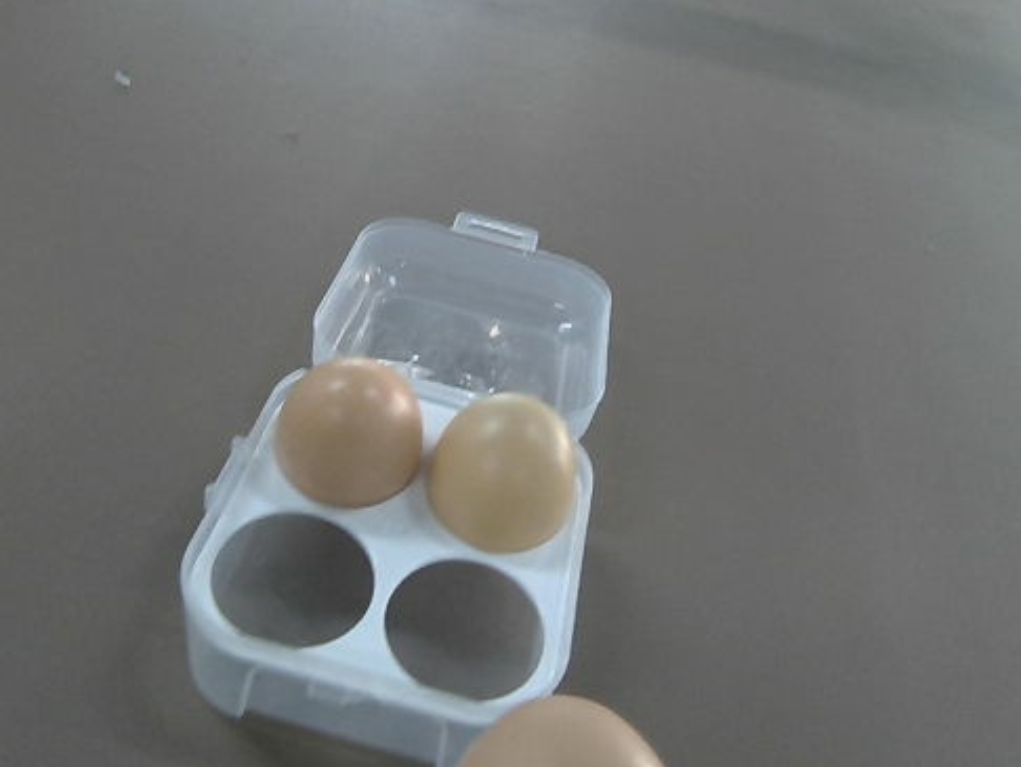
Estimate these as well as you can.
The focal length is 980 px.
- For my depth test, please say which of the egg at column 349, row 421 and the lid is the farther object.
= lid
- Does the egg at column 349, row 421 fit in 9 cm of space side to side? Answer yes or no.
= yes
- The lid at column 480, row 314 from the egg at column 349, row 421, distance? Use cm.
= 14.0
